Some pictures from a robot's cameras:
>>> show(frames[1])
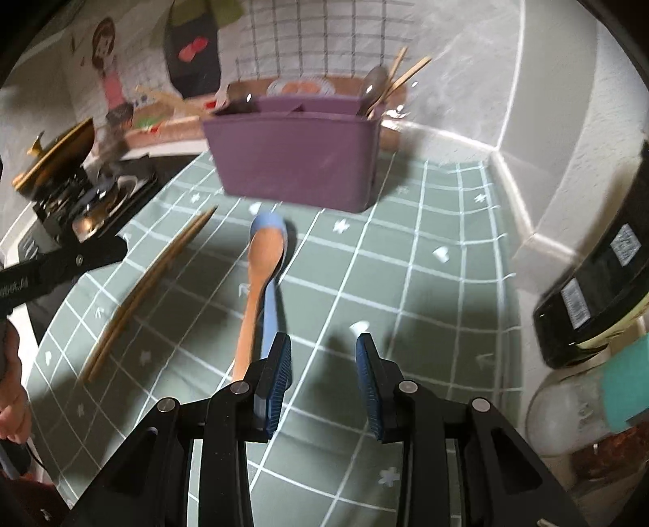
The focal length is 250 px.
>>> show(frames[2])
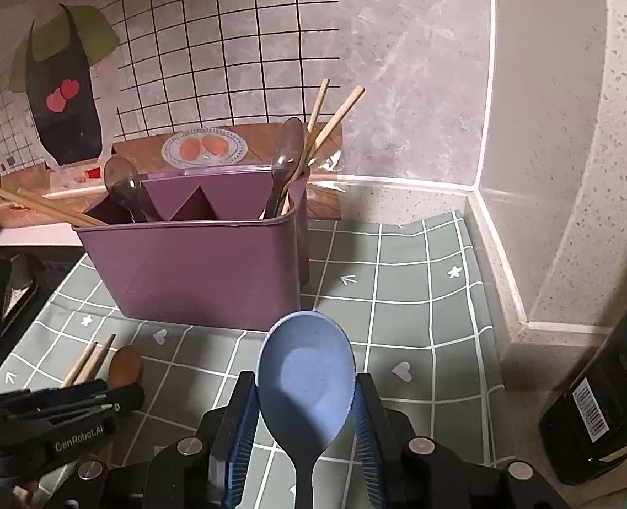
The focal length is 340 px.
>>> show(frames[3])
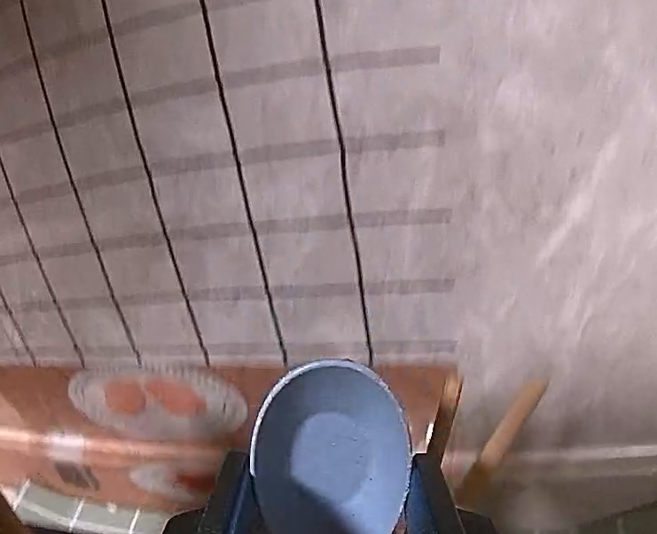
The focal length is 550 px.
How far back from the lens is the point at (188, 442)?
295 millimetres

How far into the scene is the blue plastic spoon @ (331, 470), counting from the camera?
109 millimetres

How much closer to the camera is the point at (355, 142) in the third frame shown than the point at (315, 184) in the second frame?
172 millimetres

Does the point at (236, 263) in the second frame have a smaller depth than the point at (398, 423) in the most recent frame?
no

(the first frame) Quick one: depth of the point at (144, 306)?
191 millimetres

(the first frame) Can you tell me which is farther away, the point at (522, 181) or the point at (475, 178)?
the point at (475, 178)

